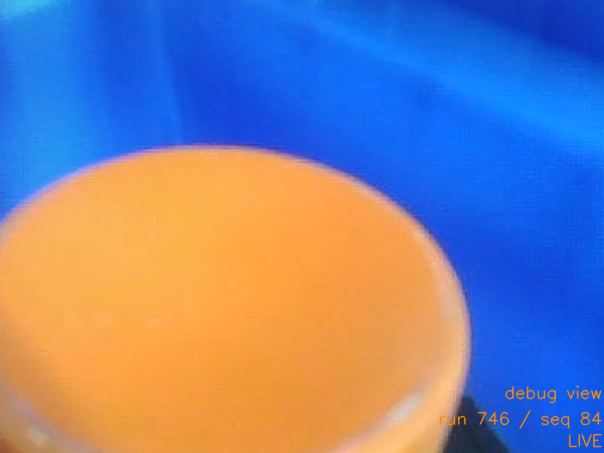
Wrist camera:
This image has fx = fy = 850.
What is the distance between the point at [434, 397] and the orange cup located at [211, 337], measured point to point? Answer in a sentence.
A string stretched from the point at [434, 397] to the orange cup located at [211, 337] would measure 0.8 in.
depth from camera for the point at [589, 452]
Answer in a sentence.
The depth of the point at [589, 452] is 13.3 in.
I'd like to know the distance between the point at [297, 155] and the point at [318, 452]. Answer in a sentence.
distance from the point at [297, 155] to the point at [318, 452] is roughly 11.4 in
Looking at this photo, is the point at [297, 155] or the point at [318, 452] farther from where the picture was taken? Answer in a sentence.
Between the point at [297, 155] and the point at [318, 452], the more distant from the lens is the point at [297, 155].
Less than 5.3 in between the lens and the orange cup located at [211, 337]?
yes
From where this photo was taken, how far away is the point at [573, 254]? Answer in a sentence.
The point at [573, 254] has a depth from the camera of 11.4 in.
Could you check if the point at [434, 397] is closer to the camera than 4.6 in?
yes
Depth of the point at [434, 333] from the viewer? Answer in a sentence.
The point at [434, 333] is at a depth of 3.2 in.
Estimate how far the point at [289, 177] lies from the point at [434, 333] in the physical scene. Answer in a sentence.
Measured in 3D, the distance from the point at [434, 333] to the point at [289, 177] is 1.0 in.
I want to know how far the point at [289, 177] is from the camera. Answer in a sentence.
The distance from the camera to the point at [289, 177] is 3.7 in.
